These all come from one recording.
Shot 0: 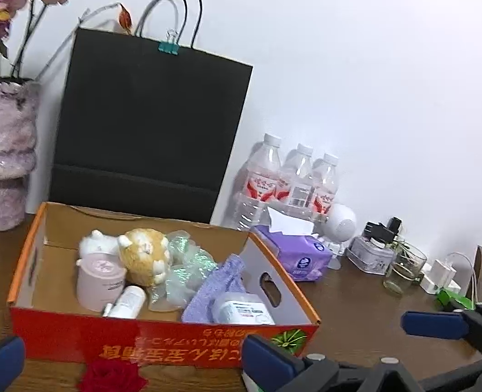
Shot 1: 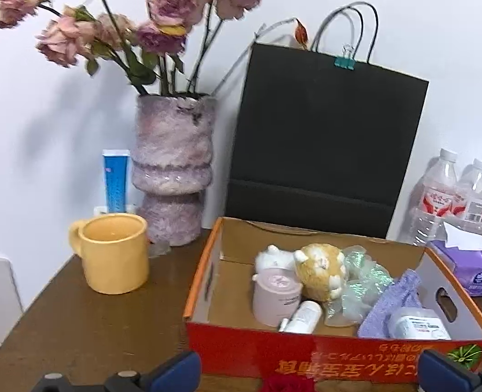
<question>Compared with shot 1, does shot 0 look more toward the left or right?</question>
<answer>Right.</answer>
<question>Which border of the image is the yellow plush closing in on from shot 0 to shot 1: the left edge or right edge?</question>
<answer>Right edge.</answer>
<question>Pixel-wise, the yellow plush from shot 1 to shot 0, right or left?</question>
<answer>Left.</answer>
